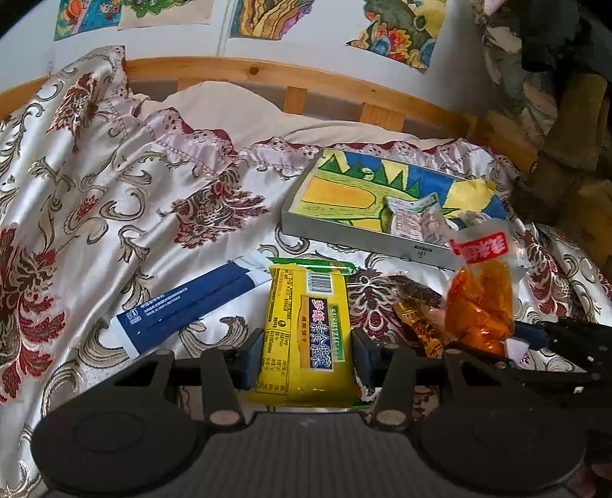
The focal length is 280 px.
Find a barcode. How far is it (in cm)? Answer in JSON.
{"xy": [317, 282], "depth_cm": 18.0}
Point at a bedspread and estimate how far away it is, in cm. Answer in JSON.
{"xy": [118, 204], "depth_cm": 26.3}
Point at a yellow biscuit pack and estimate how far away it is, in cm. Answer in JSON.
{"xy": [306, 360], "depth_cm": 13.5}
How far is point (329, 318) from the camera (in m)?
0.158
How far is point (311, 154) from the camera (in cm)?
51.8
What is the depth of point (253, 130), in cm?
51.2
